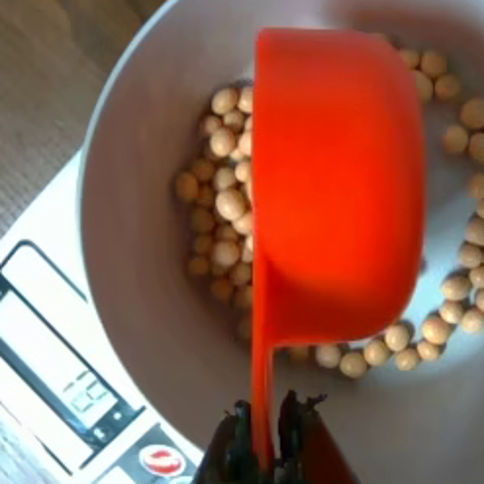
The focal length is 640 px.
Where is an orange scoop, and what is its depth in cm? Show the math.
Position in the image: (339, 138)
Edges: (255, 249), (420, 249)
Span in the image = 420 - 255 = 165 px
Physical span ≈ 2.9 cm
Depth = focal length · physical span / span in the image = 640 · 2.9 / 165 = 11.2 cm
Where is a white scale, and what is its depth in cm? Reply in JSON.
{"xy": [20, 338], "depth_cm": 21.4}
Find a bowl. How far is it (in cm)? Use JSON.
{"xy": [451, 426], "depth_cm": 14.7}
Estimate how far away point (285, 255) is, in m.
0.102
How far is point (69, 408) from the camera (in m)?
0.215
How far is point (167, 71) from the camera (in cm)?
14.1
